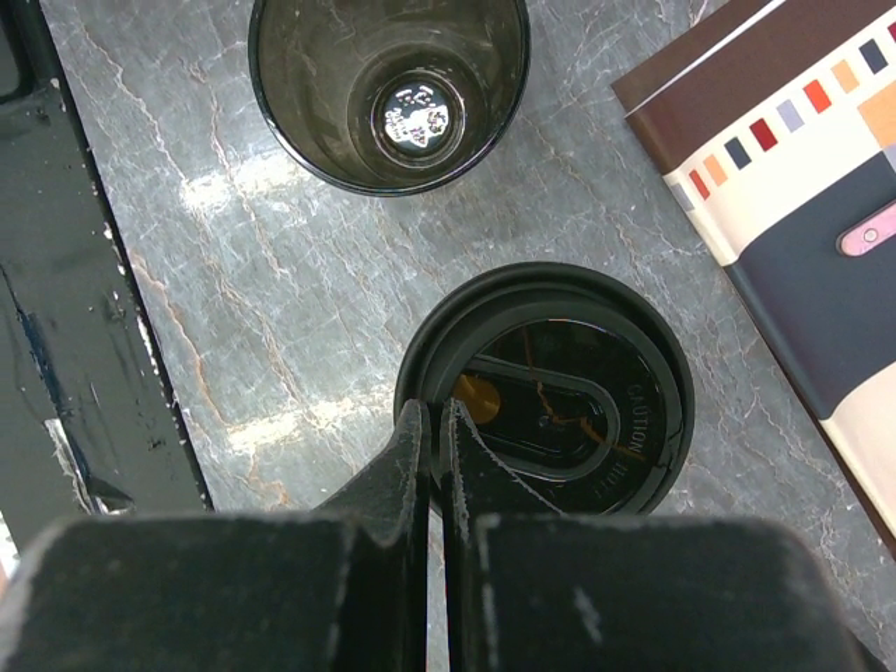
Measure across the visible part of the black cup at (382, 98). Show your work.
Actual size ≈ 8.3 cm
Endpoints: (258, 98), (520, 98)
Size in pixels = 520 − 258 = 262 px
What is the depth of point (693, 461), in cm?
28.2
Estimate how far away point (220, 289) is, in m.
0.280
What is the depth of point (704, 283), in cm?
26.7
